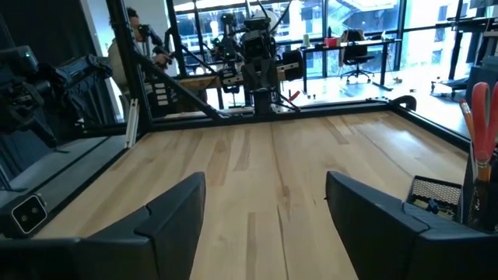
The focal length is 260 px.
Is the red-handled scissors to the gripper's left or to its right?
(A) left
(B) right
(B) right
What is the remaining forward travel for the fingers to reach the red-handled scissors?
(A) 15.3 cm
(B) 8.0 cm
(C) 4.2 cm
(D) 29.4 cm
(A) 15.3 cm
